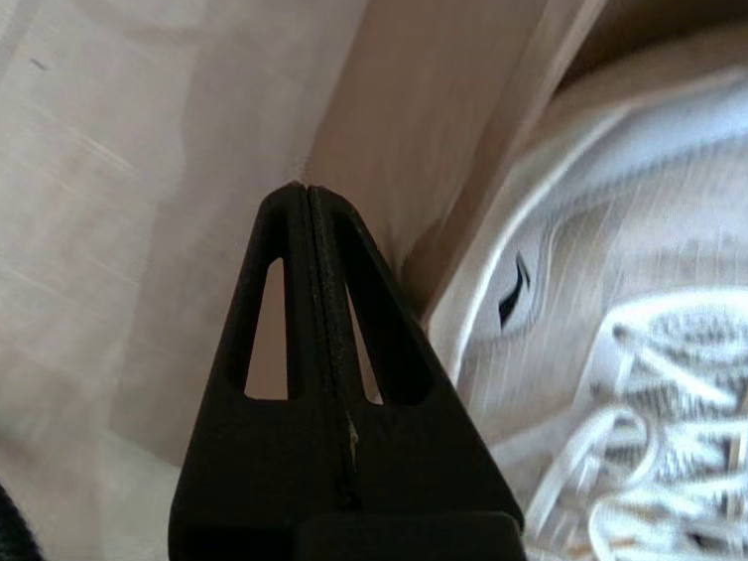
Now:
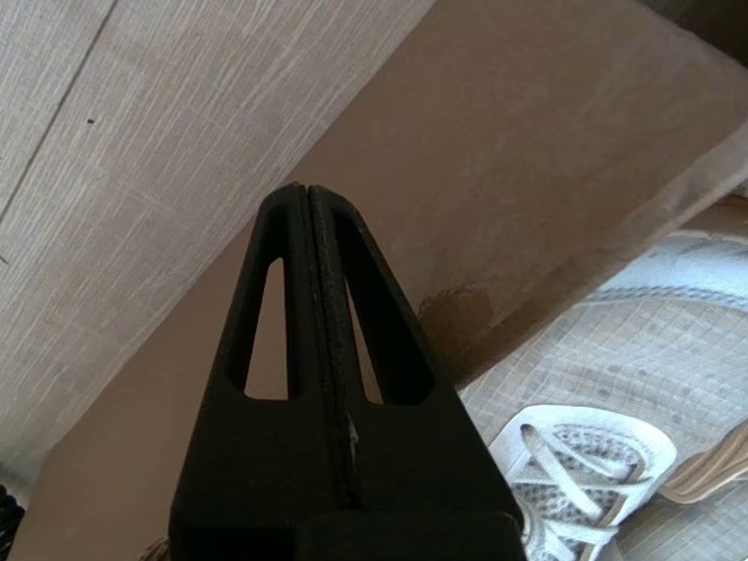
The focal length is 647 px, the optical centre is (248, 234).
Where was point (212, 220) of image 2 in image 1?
[164, 172]
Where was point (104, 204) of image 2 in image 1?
[54, 152]
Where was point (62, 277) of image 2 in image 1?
[11, 229]
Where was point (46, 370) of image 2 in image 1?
out of view
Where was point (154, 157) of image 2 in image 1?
[104, 104]
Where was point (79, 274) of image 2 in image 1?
[30, 226]
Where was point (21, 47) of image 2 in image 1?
out of view
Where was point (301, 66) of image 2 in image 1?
[252, 11]
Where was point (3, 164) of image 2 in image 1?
out of view
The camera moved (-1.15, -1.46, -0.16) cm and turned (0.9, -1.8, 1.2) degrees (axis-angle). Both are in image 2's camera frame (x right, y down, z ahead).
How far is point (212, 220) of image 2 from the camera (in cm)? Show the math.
Same point in image 1: (164, 172)
Lens distortion: small
Without the rotation = (164, 172) rotated by (-0.9, 1.8, -1.2) degrees = (184, 184)
Shift in y = 184 - 220 = -36 px
Pixels from centre = 184 - 234 = -50 px
Depth = (focal length * move down - pixels from centre * move ahead) / shift = (647 * (-1.46) - (-50) * (-0.16)) / (-36) = (-944.62 - 8) / (-36) = -952.62 / (-36) = 26.5 cm
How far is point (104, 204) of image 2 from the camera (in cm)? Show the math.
Same point in image 1: (54, 152)
Lens distortion: small
Without the rotation = (54, 152) rotated by (-0.9, 1.8, -1.2) degrees = (75, 167)
Shift in y = 167 - 204 = -37 px
Pixels from centre = 167 - 234 = -67 px
Depth = (focal length * move down - pixels from centre * move ahead) / shift = (647 * (-1.46) - (-67) * (-0.16)) / (-37) = (-944.62 - 10.72) / (-37) = -955.34 / (-37) = 25.8 cm
